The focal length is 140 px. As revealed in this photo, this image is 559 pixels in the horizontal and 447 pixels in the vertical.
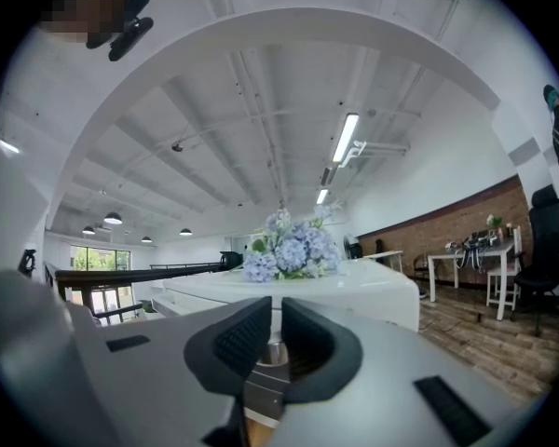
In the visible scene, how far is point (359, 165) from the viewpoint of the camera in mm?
3417

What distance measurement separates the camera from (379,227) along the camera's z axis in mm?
3751

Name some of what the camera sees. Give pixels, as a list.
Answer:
- door handle (274, 353)

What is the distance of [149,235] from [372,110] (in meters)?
10.221

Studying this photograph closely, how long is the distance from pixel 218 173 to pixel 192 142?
1499 mm

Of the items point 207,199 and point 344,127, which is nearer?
point 344,127

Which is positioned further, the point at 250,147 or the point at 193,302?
the point at 250,147

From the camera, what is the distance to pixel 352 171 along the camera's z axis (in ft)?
12.178

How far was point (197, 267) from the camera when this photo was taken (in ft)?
4.501

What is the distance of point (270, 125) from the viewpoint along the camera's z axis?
2.353 meters

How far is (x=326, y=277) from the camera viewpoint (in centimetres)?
15.3

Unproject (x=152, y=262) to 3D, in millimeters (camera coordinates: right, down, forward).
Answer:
(-6926, 2036, 5958)

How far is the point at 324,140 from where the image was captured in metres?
2.876

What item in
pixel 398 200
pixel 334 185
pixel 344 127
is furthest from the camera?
pixel 334 185

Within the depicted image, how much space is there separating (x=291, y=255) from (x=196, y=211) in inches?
294.10

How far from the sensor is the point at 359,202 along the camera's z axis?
15.496 feet

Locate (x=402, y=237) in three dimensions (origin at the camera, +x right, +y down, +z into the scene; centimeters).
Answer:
(310.0, 33.7, 284.4)

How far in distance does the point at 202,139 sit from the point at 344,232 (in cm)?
555.7
